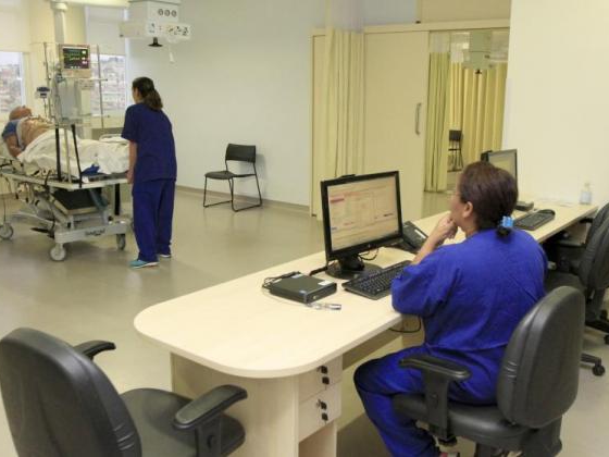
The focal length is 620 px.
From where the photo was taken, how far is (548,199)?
4.38 meters

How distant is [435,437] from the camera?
81.8 inches

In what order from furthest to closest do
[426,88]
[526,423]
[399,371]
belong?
[426,88]
[399,371]
[526,423]

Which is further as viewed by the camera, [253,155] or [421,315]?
[253,155]

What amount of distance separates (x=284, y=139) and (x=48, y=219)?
2949 millimetres

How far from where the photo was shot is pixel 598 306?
10.7 feet

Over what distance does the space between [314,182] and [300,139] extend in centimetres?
60

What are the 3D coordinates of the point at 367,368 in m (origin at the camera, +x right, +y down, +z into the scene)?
(0.22, 0.50, 2.21)

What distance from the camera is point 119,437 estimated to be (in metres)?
1.43

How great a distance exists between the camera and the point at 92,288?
15.5ft

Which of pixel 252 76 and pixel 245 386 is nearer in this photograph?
pixel 245 386

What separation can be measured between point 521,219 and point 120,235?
12.3 feet

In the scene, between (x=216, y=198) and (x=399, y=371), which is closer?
(x=399, y=371)

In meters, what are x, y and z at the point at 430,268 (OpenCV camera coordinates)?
(0.39, 0.12, 1.93)

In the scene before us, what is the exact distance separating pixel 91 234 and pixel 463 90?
639 centimetres

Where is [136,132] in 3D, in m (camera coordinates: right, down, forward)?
(-1.33, -0.77, 5.04)

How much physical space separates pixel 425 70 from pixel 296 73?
1.68 metres

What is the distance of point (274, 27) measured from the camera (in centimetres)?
748

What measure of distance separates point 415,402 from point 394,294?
0.35 meters

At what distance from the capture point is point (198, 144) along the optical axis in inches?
341

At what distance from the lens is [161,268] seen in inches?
207

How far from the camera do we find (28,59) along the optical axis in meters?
8.28

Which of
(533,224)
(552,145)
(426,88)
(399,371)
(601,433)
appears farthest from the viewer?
(426,88)
